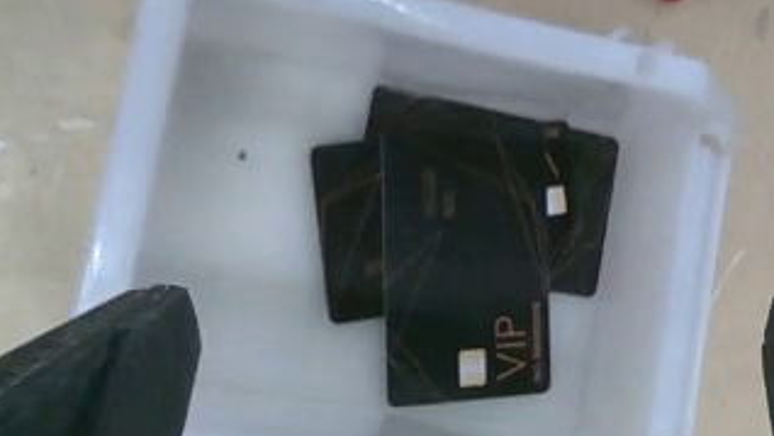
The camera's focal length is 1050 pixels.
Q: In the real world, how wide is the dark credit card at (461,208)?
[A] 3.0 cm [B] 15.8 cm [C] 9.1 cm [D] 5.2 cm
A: D
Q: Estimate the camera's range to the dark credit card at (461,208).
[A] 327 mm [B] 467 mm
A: A
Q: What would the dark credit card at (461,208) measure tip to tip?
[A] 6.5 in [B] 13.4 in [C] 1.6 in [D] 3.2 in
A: D
